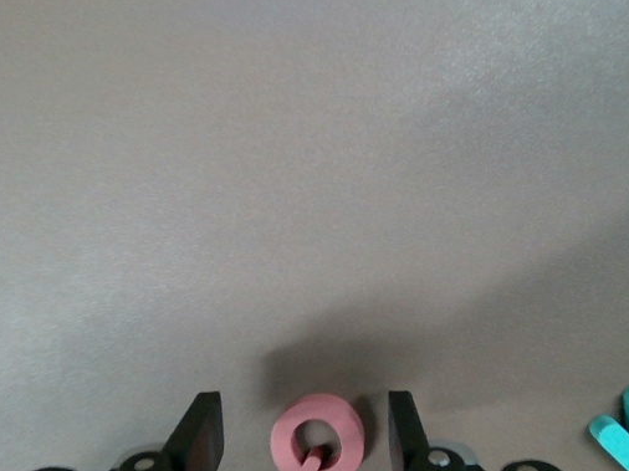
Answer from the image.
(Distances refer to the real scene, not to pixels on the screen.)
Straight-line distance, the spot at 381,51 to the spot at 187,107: 7.2 cm.
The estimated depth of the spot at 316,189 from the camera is 17.2 cm.
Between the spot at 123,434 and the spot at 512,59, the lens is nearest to the spot at 512,59.
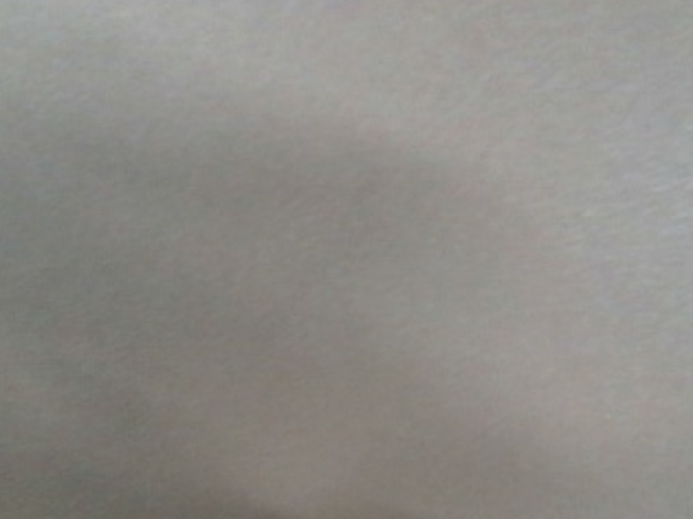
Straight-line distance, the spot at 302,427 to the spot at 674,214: 7.5 cm.
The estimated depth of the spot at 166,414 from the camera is 15.8 cm.
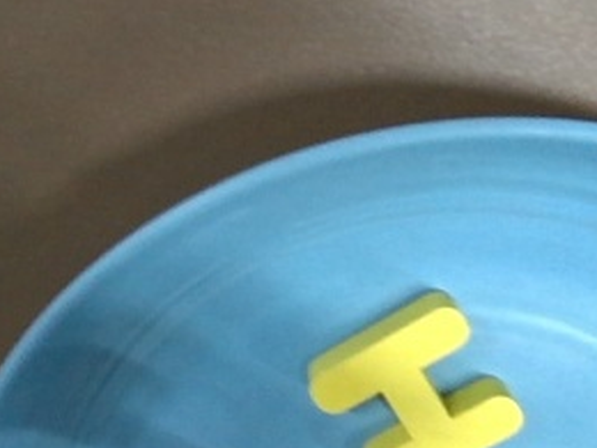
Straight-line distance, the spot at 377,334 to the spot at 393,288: 0.9 cm.
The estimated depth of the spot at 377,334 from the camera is 16.2 cm.
